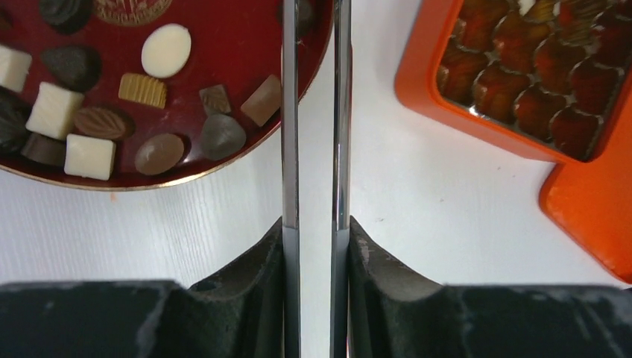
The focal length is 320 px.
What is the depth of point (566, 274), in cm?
36.1
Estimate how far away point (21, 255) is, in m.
0.234
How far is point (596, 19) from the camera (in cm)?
27.8
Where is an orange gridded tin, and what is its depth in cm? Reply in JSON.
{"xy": [586, 192], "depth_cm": 34.8}
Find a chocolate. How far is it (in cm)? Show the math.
Location: (73, 65)
Edges: (71, 45), (71, 89)
Size in the image = 89 - 45 = 44 px
Actual size ≈ 2.8 cm
Distance from the camera = focal length * actual size / size in the image = 320 * 2.8 / 44 = 20.4 cm
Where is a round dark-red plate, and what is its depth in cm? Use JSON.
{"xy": [235, 30], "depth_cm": 24.4}
